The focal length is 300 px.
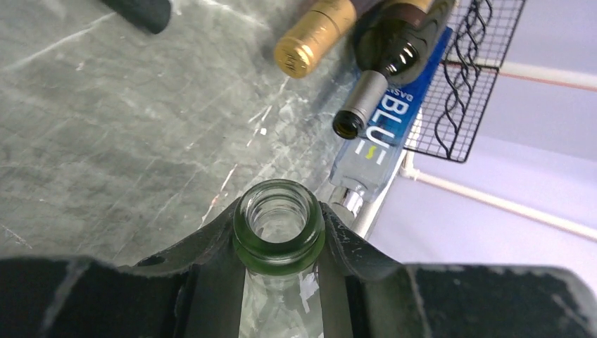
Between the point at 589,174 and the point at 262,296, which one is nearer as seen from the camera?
the point at 262,296

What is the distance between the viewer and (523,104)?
0.687m

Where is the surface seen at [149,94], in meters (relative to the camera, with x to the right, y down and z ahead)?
(-0.079, -0.041, 0.162)

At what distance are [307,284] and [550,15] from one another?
0.584 m

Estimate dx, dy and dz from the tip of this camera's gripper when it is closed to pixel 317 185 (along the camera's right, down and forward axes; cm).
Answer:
(3.2, 0.1, 23.9)

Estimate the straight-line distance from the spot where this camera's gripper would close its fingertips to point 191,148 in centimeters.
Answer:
8.5

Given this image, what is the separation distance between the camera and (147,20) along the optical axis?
13.9 cm

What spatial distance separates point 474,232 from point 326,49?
724mm

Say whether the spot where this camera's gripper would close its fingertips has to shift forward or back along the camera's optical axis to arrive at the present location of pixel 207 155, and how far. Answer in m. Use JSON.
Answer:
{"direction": "forward", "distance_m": 0.062}

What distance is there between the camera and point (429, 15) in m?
0.307

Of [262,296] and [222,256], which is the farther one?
[262,296]

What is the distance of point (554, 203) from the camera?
2.378 feet

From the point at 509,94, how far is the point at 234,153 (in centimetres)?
71.0

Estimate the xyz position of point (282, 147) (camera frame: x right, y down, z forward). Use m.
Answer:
(-0.014, -0.022, 0.291)

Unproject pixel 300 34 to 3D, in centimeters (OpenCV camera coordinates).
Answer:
(0.2, -8.6, 19.1)

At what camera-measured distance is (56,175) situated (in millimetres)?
136

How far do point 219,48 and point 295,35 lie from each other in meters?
0.049

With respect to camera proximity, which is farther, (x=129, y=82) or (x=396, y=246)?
(x=396, y=246)

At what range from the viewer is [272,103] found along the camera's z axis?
0.255m

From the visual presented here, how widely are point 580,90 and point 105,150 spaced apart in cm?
80.5

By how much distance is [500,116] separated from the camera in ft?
2.473

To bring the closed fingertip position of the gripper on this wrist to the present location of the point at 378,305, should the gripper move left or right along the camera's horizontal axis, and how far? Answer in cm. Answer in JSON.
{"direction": "right", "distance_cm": 1.9}

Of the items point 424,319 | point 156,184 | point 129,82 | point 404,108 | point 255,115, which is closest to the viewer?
point 424,319

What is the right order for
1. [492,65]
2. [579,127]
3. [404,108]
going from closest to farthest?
[404,108], [492,65], [579,127]

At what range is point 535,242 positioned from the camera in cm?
69.9

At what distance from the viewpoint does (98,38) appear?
133 mm

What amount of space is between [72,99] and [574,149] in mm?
985
